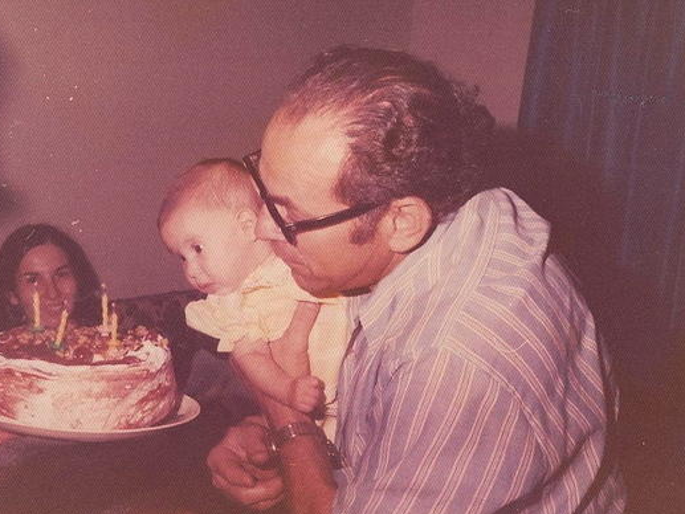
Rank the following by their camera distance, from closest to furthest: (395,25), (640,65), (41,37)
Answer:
(41,37), (395,25), (640,65)

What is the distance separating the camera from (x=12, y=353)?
90 centimetres

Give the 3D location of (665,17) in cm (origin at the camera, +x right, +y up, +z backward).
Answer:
(75, 55, -162)

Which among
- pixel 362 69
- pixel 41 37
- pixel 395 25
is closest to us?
pixel 362 69

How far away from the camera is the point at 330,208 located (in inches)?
28.3

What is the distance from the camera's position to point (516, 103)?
1871 millimetres

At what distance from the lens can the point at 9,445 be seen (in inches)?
35.2

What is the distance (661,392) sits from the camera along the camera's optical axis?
1.71 metres

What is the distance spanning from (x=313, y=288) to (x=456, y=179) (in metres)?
0.22

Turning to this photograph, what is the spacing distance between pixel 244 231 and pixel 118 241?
19cm

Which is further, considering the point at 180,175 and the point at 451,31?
the point at 451,31

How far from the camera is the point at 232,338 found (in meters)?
1.00

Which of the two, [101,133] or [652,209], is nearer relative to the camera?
[101,133]

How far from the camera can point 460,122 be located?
73 cm

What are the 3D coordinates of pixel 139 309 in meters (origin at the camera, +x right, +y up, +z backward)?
(-0.32, -0.08, -1.07)

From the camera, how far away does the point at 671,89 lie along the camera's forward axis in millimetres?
1663

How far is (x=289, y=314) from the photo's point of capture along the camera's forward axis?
3.14ft

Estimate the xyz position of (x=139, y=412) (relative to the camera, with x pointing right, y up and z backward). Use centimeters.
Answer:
(-27, -20, -90)

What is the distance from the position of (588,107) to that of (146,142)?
130 centimetres

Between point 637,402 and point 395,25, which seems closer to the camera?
point 395,25

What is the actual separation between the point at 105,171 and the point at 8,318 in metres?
0.27

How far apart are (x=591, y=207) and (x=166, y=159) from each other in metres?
1.30

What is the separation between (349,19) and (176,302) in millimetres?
506
